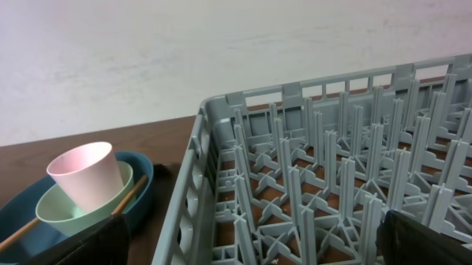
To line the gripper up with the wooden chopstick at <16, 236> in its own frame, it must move 14.8 centimetres down.
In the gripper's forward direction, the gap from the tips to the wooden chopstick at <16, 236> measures 14.4 centimetres.
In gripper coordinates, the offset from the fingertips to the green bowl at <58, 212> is 25.8 centimetres to the left, 15.8 centimetres down and 19.6 centimetres forward.
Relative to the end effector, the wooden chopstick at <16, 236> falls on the left.
